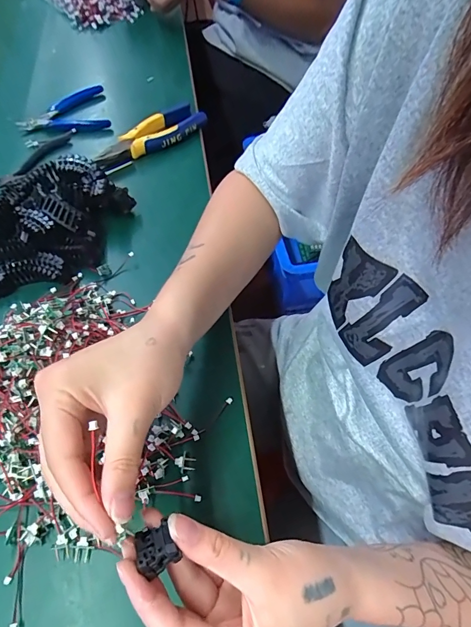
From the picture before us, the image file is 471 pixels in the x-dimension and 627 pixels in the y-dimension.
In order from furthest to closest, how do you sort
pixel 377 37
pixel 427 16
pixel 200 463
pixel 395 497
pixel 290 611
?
1. pixel 395 497
2. pixel 200 463
3. pixel 377 37
4. pixel 427 16
5. pixel 290 611

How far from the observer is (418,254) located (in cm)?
24.3

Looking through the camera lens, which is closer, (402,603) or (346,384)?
(402,603)

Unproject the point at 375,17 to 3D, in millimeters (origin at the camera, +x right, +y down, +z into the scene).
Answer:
(71, -150, 221)

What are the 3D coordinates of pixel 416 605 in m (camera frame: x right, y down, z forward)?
(0.111, 0.182, 0.218)

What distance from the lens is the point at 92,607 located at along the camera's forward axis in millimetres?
221

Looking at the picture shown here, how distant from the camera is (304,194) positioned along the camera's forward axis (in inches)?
13.15

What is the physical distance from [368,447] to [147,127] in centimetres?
46.5

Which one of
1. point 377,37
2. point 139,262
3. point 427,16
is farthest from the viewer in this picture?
point 139,262

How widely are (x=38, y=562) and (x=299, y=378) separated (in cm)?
31.6

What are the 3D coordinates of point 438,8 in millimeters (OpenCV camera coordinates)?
(91, -136, 197)

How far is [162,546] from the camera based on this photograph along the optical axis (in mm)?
176

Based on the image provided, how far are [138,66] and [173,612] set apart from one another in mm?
721

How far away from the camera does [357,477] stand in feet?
1.213

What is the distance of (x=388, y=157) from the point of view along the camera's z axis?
0.739 ft

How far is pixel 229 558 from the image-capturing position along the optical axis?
181mm

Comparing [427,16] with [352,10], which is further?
[352,10]

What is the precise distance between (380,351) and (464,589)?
0.171 m

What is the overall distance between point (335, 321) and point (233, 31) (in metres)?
0.811

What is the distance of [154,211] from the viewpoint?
1.493ft

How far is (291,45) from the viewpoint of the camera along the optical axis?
0.846 metres

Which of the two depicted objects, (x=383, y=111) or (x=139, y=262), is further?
(x=139, y=262)

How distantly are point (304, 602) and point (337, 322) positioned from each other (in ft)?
0.643
